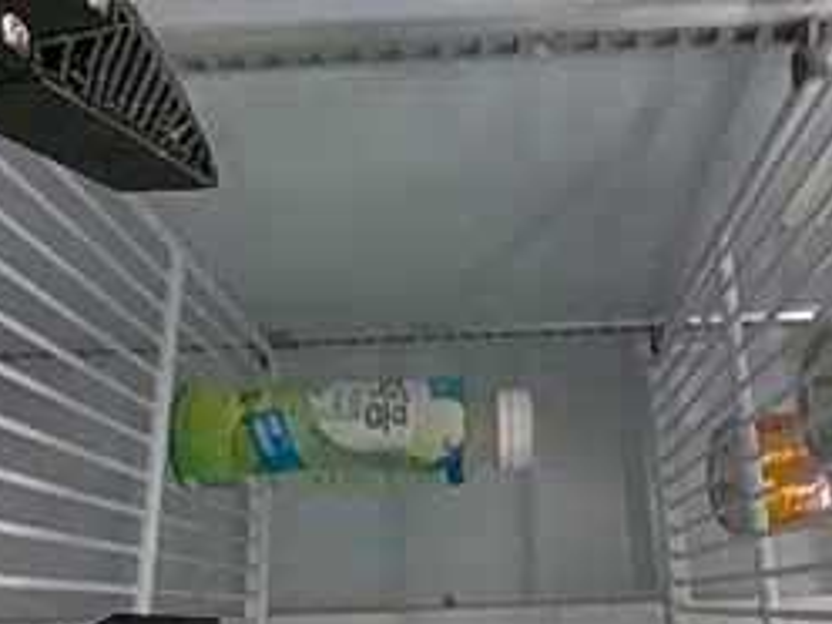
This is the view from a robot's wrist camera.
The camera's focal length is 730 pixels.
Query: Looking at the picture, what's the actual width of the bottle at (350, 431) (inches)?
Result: About 1.9 inches
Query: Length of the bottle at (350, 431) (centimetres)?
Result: About 17.3 centimetres
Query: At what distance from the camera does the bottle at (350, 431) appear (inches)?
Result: About 13.6 inches
